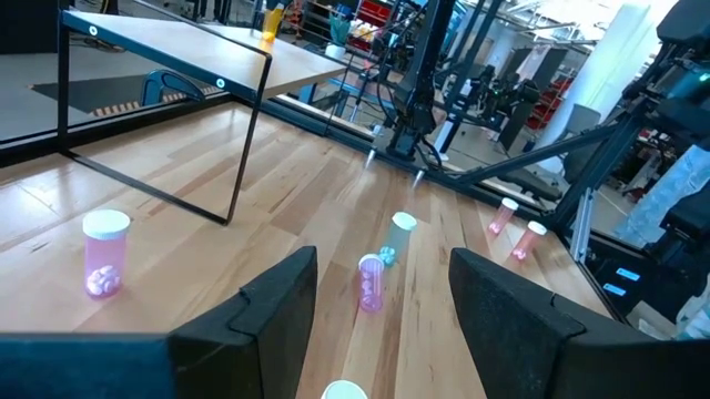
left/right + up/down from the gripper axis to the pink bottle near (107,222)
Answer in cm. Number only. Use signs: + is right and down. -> [-17.8, 3.8]
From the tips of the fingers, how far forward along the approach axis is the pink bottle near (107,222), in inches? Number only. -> 4.8
